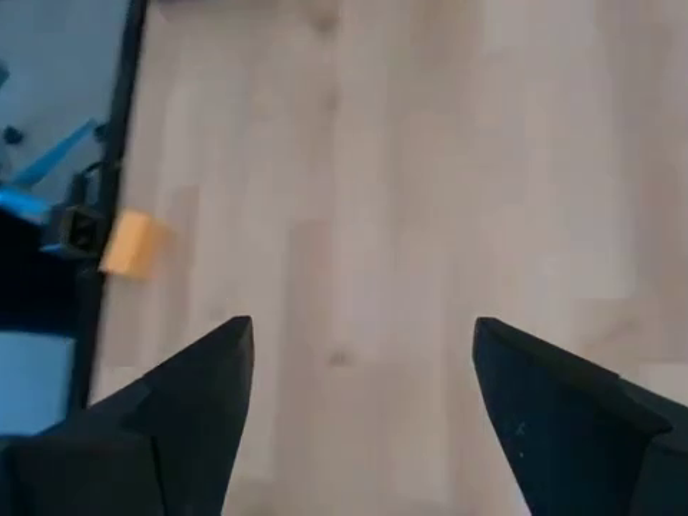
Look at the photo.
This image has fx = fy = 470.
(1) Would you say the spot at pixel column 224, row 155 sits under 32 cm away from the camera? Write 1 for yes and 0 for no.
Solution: 0
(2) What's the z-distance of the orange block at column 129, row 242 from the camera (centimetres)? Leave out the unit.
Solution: 43.4
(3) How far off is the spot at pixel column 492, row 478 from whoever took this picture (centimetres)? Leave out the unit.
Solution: 35.8
